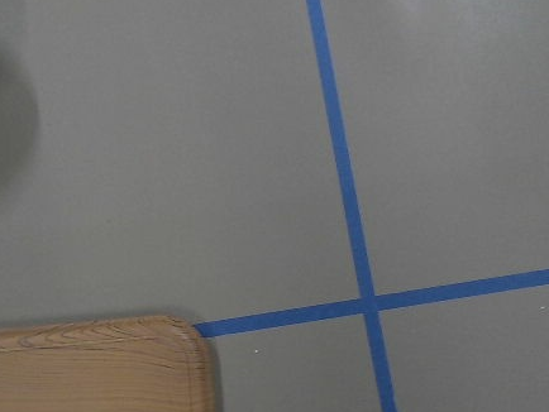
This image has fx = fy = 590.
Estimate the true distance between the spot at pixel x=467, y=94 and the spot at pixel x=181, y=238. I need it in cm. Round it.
22 cm.
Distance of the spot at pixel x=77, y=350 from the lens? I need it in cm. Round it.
36 cm.
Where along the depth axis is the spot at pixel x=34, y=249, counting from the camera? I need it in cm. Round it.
39 cm.
